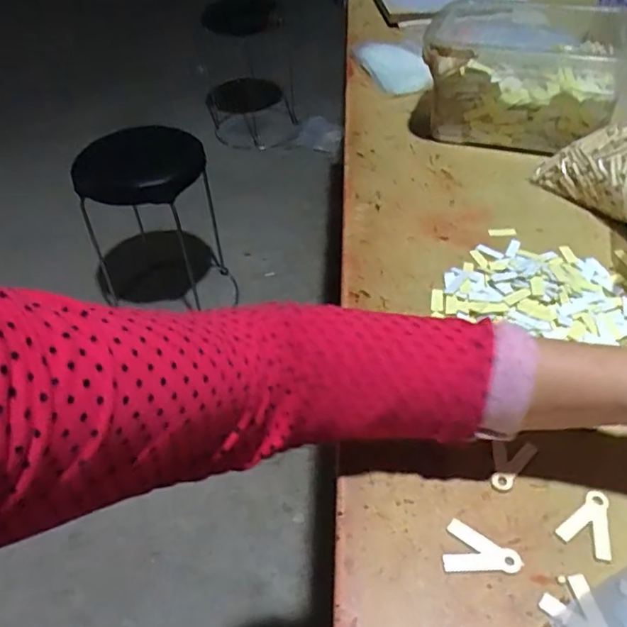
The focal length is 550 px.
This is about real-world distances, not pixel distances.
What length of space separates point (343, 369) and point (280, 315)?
1.98 inches

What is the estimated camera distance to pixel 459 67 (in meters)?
0.616

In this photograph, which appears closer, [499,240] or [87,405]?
[87,405]

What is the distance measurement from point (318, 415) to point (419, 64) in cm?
62.8

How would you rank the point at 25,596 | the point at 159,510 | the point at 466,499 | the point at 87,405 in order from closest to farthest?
1. the point at 87,405
2. the point at 466,499
3. the point at 25,596
4. the point at 159,510

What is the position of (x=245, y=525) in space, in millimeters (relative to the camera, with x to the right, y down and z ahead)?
(-133, 411, 1059)

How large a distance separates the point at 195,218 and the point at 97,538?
3.021 feet

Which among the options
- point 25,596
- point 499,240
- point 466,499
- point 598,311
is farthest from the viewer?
point 25,596

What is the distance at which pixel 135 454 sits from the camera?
0.246 m

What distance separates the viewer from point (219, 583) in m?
0.996

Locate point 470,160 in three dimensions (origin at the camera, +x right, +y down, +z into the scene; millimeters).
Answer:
(189, -184, 656)

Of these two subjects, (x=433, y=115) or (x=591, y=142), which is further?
(x=433, y=115)

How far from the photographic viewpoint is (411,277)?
507 millimetres

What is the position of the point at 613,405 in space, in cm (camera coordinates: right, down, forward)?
(16.6, 5.1, 30.2)

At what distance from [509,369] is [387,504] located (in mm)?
123

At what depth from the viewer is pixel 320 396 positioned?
1.048 feet

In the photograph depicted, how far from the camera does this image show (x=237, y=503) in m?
1.086

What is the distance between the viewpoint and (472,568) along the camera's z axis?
33.1cm

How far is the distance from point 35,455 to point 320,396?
0.516ft

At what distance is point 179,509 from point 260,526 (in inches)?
6.41

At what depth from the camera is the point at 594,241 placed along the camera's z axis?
538mm

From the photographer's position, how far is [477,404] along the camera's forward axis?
0.313 m

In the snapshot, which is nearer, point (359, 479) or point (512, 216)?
point (359, 479)
